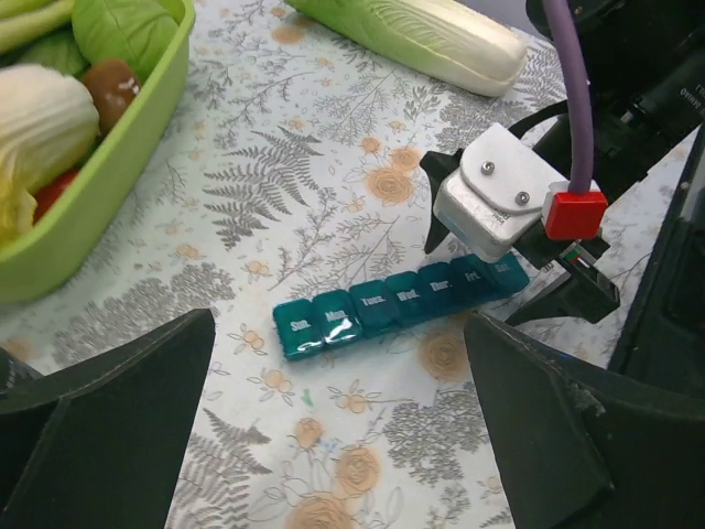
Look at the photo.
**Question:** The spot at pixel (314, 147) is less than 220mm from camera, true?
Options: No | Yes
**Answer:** No

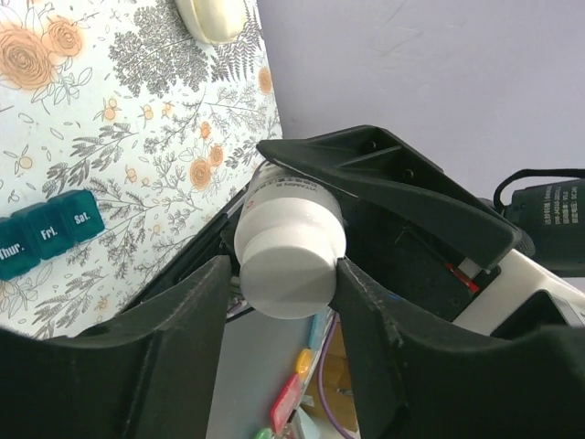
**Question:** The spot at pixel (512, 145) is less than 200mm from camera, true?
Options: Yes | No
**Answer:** No

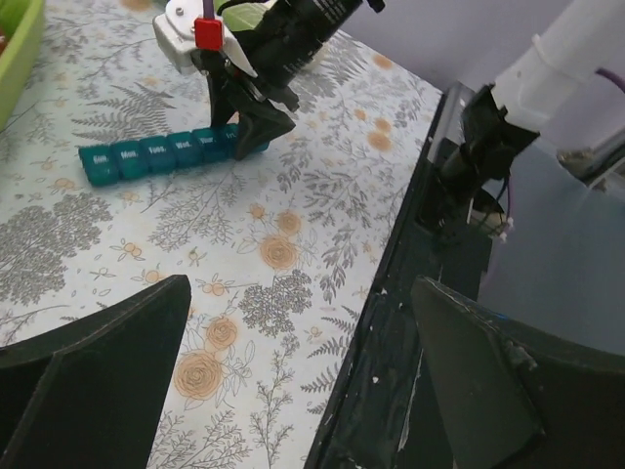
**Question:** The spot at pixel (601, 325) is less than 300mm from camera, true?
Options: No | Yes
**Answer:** No

